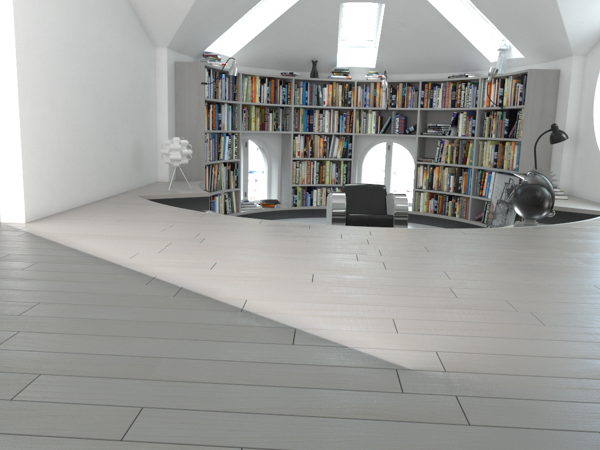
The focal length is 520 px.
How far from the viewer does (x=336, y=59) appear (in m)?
7.61

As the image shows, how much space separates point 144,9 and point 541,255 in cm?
420

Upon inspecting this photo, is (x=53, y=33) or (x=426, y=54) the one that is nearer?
(x=53, y=33)

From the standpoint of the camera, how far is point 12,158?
3276mm

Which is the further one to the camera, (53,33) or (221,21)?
(221,21)

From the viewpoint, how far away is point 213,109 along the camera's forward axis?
6.44m

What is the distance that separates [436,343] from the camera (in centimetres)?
162

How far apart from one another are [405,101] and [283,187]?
219 cm

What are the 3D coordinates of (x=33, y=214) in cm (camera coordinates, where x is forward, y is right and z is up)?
(343, -176, -3)

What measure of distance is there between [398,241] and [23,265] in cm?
198

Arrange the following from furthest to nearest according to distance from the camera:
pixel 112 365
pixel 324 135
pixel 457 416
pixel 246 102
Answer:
pixel 324 135 > pixel 246 102 > pixel 112 365 > pixel 457 416

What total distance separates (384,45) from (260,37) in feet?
5.82

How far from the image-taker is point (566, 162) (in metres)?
5.63

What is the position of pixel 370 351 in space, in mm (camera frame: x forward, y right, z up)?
(1551, 209, -425)

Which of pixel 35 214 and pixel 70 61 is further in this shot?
pixel 70 61

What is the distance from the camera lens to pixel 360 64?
7746 mm

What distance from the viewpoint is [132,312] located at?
182 centimetres

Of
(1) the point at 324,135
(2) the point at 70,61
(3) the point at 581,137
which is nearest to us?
(2) the point at 70,61

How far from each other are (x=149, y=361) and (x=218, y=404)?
31 centimetres

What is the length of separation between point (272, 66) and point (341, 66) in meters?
1.05

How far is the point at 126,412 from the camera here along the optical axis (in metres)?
1.19

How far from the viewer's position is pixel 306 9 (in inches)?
259

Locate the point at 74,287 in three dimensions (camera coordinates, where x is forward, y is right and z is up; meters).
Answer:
(2.08, -0.90, -0.31)
